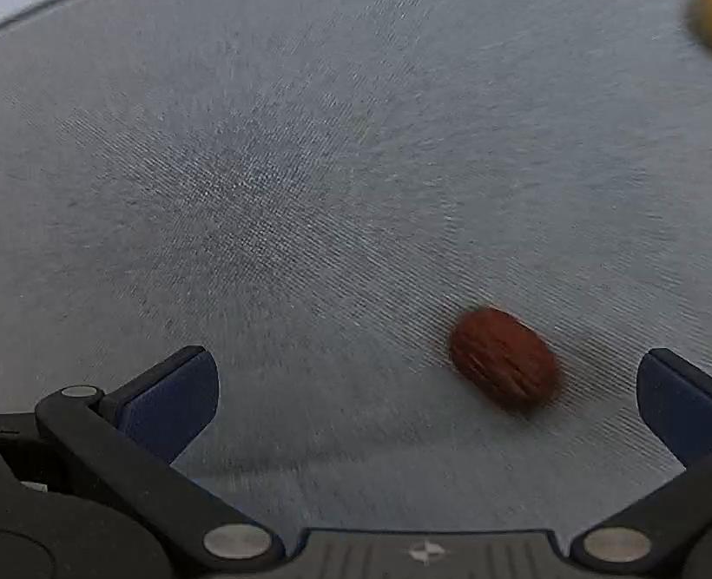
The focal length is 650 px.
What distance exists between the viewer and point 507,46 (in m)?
0.191

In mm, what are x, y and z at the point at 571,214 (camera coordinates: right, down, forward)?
(61, -21, 175)

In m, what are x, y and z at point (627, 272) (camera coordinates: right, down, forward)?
(0.075, -0.004, 0.168)

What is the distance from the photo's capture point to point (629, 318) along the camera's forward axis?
0.165 meters

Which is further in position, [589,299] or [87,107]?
[87,107]

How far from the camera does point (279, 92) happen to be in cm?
20.7

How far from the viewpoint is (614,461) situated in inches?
6.20

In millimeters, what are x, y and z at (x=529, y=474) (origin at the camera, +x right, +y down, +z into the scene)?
(44, 50, 163)

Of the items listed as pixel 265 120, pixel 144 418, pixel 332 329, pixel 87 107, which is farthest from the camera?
pixel 87 107

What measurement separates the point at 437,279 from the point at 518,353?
33 mm

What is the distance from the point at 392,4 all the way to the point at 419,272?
94mm

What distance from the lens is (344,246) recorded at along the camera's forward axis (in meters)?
0.189

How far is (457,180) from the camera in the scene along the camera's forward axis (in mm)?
186

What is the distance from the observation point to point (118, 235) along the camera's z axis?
8.23 inches

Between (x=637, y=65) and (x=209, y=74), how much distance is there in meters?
0.146

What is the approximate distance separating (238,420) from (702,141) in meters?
0.161

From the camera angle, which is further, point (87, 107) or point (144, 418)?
point (87, 107)

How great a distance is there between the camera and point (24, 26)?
24.7cm

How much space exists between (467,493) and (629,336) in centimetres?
6.1

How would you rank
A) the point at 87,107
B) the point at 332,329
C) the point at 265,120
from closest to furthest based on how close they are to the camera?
1. the point at 332,329
2. the point at 265,120
3. the point at 87,107

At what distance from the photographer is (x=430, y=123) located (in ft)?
0.629

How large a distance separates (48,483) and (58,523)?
0.031 meters

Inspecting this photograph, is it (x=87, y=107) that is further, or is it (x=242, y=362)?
(x=87, y=107)
